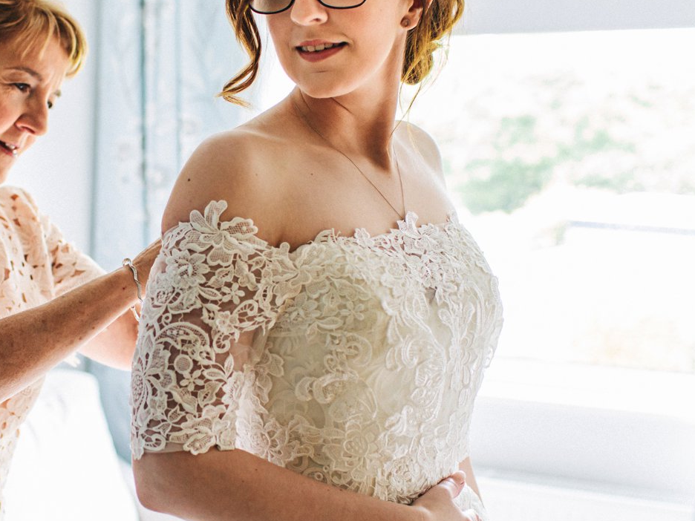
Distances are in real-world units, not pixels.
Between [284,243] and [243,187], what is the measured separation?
7 centimetres

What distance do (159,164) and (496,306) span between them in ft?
7.64

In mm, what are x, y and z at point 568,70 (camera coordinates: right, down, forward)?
(647, -563, 3379)

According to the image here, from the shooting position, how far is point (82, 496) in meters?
2.87

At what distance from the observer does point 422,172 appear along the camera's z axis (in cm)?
136

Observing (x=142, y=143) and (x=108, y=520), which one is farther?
(x=142, y=143)

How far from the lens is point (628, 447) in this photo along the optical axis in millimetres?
3156

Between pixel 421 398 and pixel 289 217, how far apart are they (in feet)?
0.76

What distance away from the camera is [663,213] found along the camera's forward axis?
11.0 feet

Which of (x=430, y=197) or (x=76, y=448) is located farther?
(x=76, y=448)

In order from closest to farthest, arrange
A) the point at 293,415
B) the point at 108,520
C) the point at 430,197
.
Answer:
the point at 293,415 → the point at 430,197 → the point at 108,520

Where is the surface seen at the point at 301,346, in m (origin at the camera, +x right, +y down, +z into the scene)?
(-0.04, 0.08, 1.06)

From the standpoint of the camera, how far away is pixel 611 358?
344cm

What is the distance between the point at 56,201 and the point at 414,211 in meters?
2.37

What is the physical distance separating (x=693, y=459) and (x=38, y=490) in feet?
5.71

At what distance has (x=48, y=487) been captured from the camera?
9.03ft

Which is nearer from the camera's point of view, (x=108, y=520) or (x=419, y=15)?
(x=419, y=15)

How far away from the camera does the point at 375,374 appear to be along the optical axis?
108 centimetres

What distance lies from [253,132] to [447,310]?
10.8 inches

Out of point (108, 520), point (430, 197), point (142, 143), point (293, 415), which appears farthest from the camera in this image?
point (142, 143)

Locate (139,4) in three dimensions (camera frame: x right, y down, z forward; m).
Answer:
(-0.66, -0.82, 3.46)

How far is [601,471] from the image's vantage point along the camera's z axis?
319 centimetres

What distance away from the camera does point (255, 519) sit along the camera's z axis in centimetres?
101
